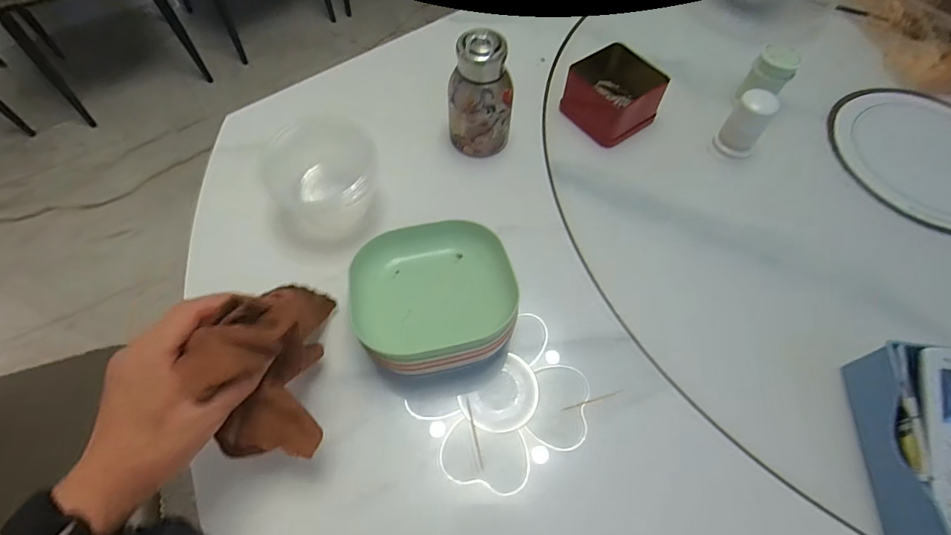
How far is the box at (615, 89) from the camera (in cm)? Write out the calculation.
Endpoints: (571, 65), (652, 122)
True span ~ 12.2 cm
Span in the image = sqrt((652 - 571)**2 + (122 - 65)**2) = 99 px
Focal length ~ 460 px
Distance from the camera = focal length * true span / span in the image = 460 * 12.2 / 99 = 56.7 cm
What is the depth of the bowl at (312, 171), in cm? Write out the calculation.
Endpoints: (319, 116), (319, 241)
True span ~ 13.1 cm
Span in the image = 241 - 116 = 125 px
Distance from the camera = focal length * true span / span in the image = 460 * 13.1 / 125 = 48.2 cm
